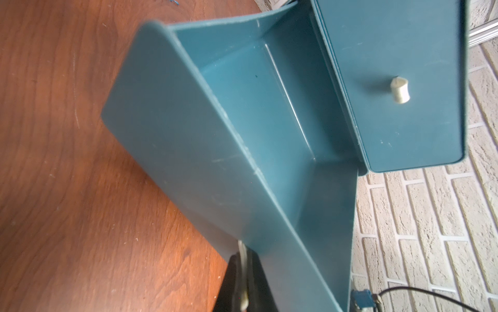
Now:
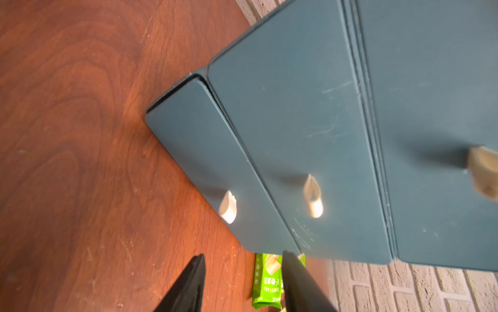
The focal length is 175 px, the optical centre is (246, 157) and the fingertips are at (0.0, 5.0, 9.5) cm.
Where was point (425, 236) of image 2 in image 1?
[383, 147]
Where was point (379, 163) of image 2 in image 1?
[346, 96]
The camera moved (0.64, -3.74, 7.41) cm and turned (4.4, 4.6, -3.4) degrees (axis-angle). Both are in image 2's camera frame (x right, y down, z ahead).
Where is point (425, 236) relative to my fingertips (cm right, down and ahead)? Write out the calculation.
Match in image 1: (383, 147)
Lens distortion: small
Corrected for the turn = (383, 147) rotated by (-4.4, -4.6, 3.4) degrees = (362, 168)
Disparity in y = 168 − 236 = -68 px
Pixels from centre = 168 − 157 = 11 px
Depth = (focal length × move down − pixels from centre × move ahead) / disparity = (175 × (-3.74) − 11 × 7.41) / (-68) = (-654.5 − 81.51) / (-68) = -736.01 / (-68) = 10.8 cm
Right of the camera ≈ 11.1 cm
Down from the camera ≈ 4.6 cm
Offset = (right, down, depth) − fingertips = (11.1, 4.6, 10.8) − (0.0, 5.0, 9.5) = (11.1, -0.4, 1.3) cm
If I closed now, would that point be between the fingertips? no
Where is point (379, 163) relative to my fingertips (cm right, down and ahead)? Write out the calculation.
Match in image 1: (346, 96)
Lens distortion: small
Corrected for the turn = (346, 96) rotated by (-4.4, -4.6, 3.4) degrees = (329, 118)
Disparity in x = 329 − 379 = -50 px
Pixels from centre = 329 − 246 = 83 px
Depth = (focal length × move right − pixels from centre × move ahead) / disparity = (175 × 0.64 − 83 × 7.41) / (-50) = (112 − 615.03) / (-50) = -503.03 / (-50) = 10.1 cm
Right of the camera = (x − centre x) × depth / focal length = (379 − 246) × 10.1 / 175 = 7.7 cm
Down from the camera = (y − centre y) × depth / focal length = (163 − 157) × 10.1 / 175 = 0.3 cm
Offset = (right, down, depth) − fingertips = (7.7, 0.3, 10.1) − (0.0, 5.0, 9.5) = (7.7, -4.7, 0.6) cm
If I closed now, would that point be between the fingertips? no
